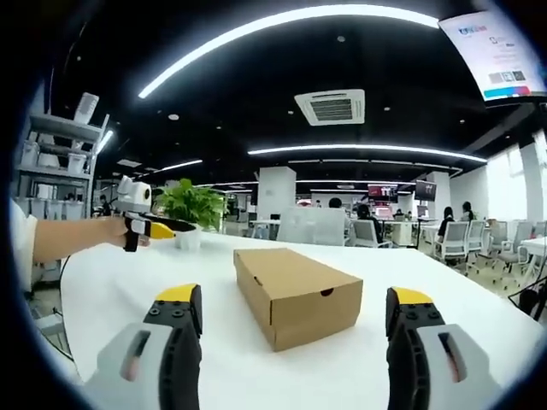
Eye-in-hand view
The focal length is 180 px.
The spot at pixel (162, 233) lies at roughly 9.9 in from the camera.
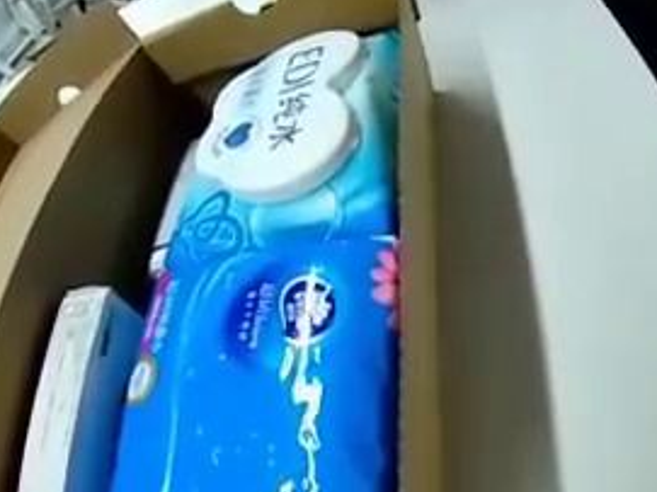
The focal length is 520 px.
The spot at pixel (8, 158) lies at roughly 12.8 in from the camera.
